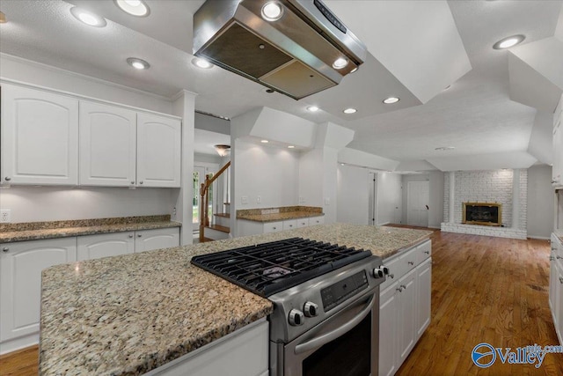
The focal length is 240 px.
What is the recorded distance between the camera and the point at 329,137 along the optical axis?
432 cm

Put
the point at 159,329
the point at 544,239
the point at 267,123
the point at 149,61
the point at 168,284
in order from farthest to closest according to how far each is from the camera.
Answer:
the point at 544,239
the point at 267,123
the point at 149,61
the point at 168,284
the point at 159,329

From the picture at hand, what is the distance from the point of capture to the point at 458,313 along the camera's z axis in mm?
2721

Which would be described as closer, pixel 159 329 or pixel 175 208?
pixel 159 329

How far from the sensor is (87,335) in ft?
2.04

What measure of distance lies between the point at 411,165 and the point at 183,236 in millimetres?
8142

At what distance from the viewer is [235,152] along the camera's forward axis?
3867 mm

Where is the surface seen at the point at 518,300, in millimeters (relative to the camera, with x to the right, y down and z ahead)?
(2968, 1410, 3035)

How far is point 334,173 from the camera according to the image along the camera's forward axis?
4.68 m

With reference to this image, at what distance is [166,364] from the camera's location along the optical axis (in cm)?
60

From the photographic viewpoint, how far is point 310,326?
0.88 metres

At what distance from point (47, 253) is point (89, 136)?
3.62 ft

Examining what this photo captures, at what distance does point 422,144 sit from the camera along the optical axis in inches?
226

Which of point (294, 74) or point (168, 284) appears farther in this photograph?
point (294, 74)

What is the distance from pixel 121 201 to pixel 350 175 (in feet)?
19.4

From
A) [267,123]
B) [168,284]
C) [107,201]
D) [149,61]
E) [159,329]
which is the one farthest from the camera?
[267,123]

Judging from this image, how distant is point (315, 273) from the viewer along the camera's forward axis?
102 centimetres

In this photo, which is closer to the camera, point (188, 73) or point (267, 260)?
point (267, 260)

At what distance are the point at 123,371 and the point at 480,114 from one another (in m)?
4.70

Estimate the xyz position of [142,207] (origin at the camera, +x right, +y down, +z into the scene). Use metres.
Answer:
(-1.71, 0.24, 2.97)

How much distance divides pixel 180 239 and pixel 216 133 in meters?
2.38

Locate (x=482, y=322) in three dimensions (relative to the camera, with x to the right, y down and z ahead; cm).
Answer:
(210, 140, 253)

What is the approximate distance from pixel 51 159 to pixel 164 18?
177 cm
